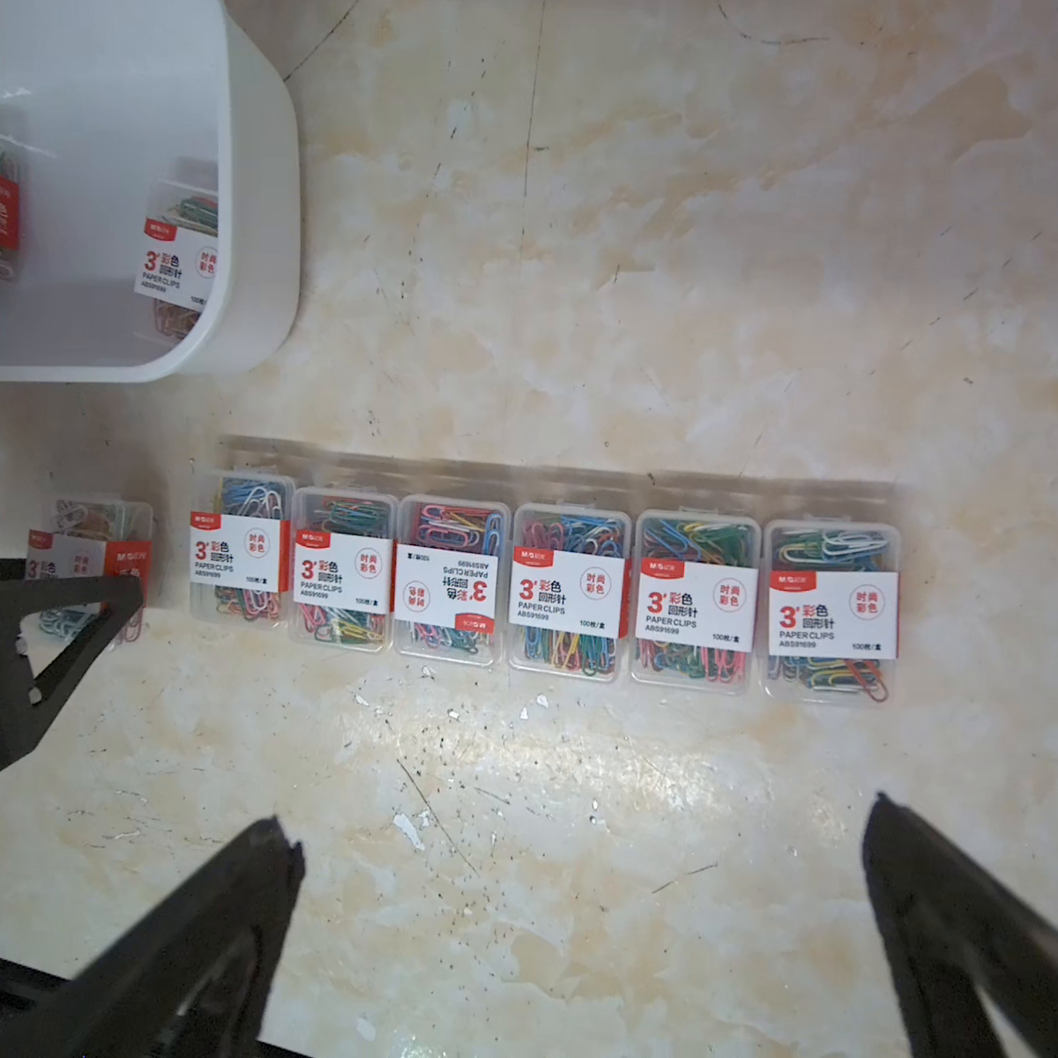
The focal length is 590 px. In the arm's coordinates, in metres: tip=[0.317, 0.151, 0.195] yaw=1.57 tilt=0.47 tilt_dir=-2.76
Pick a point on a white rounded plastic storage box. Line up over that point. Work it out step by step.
White rounded plastic storage box: pixel (137, 93)
Going straight down, the gripper lands at: (651, 630)
Gap right in the image ≈ -0.261 m
Gap up in the image ≈ 0.238 m
Image right, in the arm's axes = (cos(yaw), sin(yaw)) = (cos(1.57), sin(1.57)) = (0.001, 1.000)
Image up, in the arm's axes = (-sin(yaw), cos(yaw)) = (-1.000, 0.001)
Move = gap right × image right + gap up × image up = -0.261 × (0.001, 1.000) + 0.238 × (-1.000, 0.001) = (-0.238, -0.261) m
Target = tip + move = (0.317, 0.151) + (-0.238, -0.261) = (0.079, -0.110) m
Length of the move = √((-0.238)² + (-0.261)²) = 0.353 m
Lined up already (within 0.02 m)? 0.353 ≥ 0.02, so no
